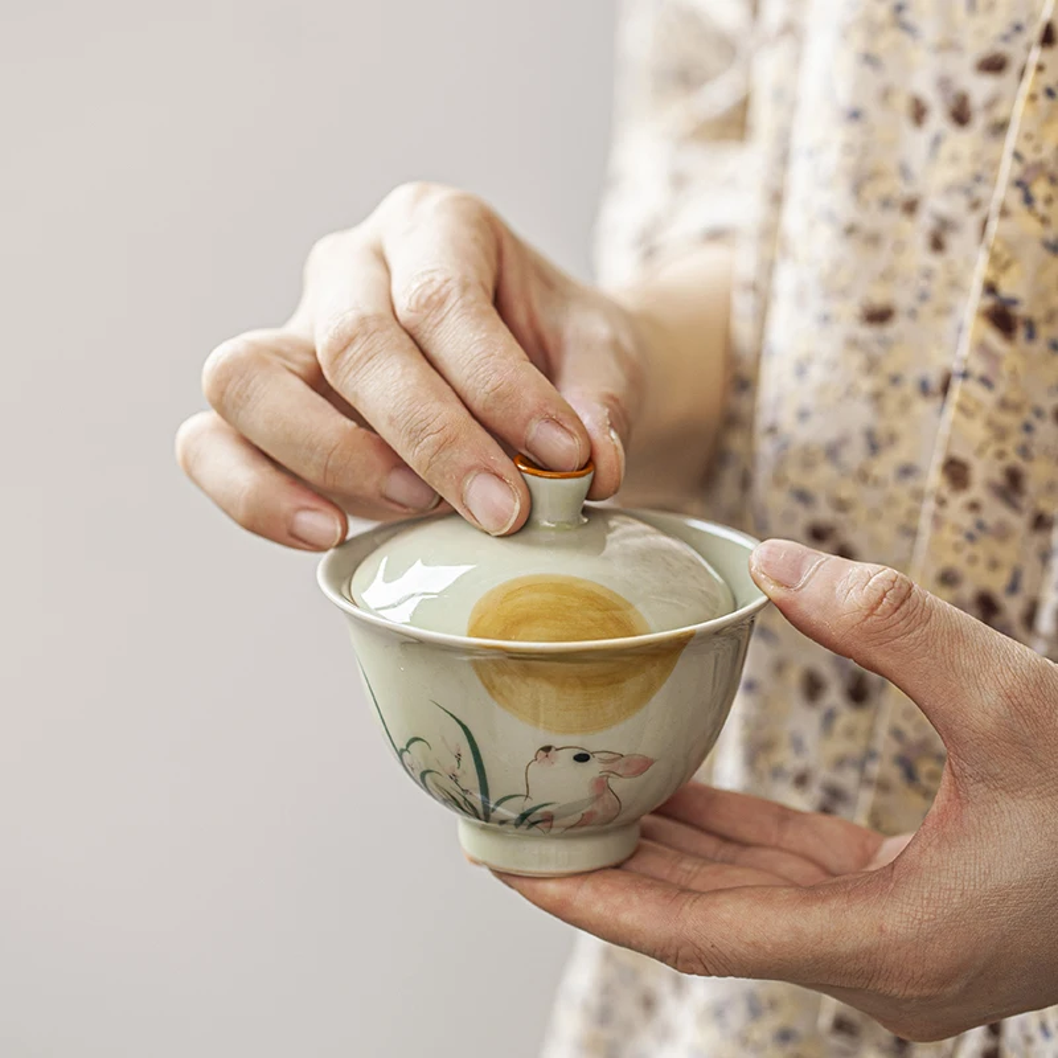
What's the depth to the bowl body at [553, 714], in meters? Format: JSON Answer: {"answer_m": 0.37}
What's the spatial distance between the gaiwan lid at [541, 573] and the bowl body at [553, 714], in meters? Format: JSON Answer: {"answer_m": 0.03}
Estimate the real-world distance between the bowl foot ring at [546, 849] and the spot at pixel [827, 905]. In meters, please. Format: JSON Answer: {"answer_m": 0.06}
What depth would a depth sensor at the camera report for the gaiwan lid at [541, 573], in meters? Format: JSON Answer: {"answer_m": 0.39}
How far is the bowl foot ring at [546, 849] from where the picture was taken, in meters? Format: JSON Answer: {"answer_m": 0.41}
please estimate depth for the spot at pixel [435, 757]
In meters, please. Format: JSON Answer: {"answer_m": 0.39}
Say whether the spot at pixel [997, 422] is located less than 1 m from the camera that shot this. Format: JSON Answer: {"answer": true}
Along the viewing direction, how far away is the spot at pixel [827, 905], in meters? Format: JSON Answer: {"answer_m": 0.39}
